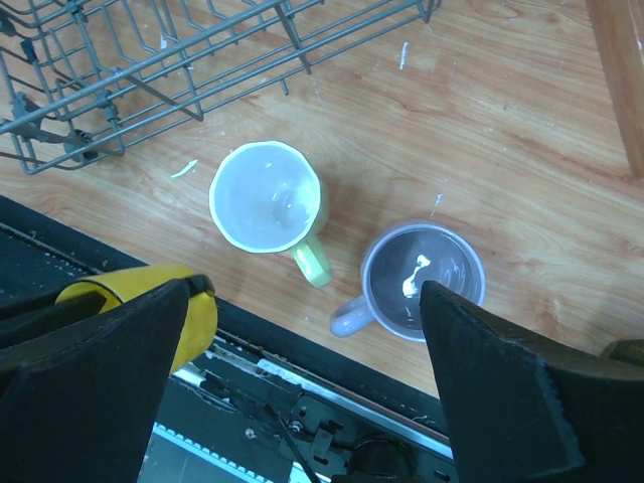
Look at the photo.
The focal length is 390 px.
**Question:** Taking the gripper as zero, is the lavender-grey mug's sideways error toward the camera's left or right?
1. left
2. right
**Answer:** 2

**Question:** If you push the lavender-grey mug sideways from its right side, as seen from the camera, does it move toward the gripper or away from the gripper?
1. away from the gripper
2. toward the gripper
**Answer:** 2

